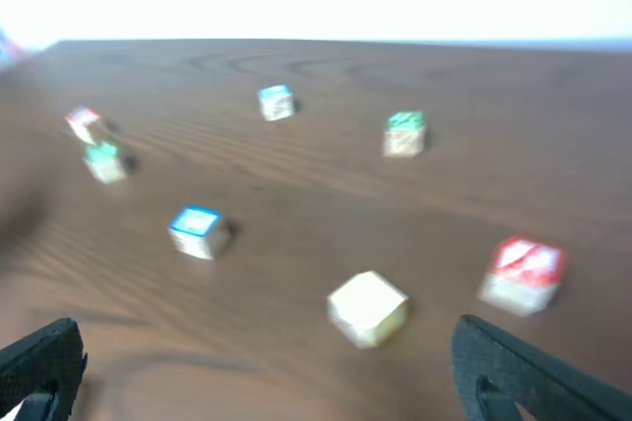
| the cube at column 366, row 304 range from camera (inches) | 9.3 |
| grip width for the cube at column 366, row 304 (inches) | 1.7 |
